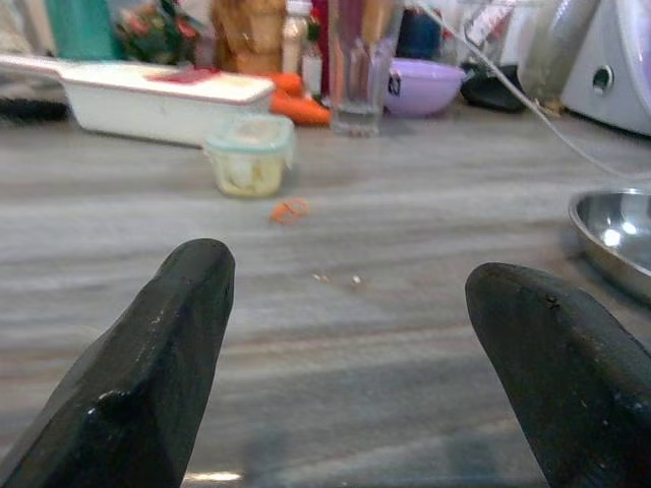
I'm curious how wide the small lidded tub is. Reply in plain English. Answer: The real-world width of the small lidded tub is close to 6.8 cm.
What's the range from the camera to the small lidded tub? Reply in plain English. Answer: The distance between the lens and the small lidded tub is 30.6 cm.
